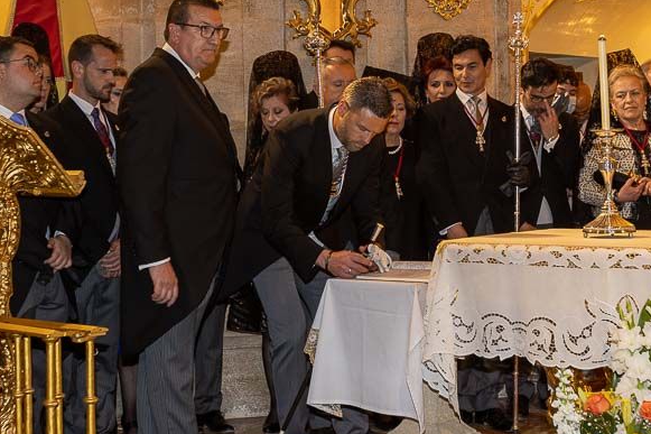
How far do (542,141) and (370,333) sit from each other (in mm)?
2035

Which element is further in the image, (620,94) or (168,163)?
(620,94)

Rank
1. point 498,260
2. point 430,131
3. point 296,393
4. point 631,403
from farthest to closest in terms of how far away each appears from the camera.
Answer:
point 430,131, point 296,393, point 498,260, point 631,403

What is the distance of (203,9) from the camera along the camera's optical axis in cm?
506

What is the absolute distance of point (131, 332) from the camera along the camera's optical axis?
500 centimetres

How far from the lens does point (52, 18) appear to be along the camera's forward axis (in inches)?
269

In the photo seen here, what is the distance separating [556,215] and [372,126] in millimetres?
1957

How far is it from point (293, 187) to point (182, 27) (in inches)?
31.0

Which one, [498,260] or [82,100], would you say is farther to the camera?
[82,100]

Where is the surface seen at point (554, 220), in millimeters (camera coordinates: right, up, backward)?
(1113, -16, -6745)

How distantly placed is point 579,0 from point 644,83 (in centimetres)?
550

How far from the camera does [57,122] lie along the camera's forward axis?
5.61 meters

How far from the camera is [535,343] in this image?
449 centimetres

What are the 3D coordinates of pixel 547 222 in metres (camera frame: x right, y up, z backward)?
(1.09, -0.03, -6.82)

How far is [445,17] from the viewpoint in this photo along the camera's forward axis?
7.86 m

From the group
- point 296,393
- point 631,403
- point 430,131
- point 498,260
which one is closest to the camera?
point 631,403

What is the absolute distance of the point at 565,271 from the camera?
4.43 m

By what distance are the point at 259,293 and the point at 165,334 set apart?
0.68 metres

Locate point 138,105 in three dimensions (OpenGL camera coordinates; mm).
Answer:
(-674, 400, -4986)

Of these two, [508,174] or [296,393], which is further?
[508,174]

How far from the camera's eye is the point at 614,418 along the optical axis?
114 inches

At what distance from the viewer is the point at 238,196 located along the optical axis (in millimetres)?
5462

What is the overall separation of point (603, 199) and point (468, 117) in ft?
3.20
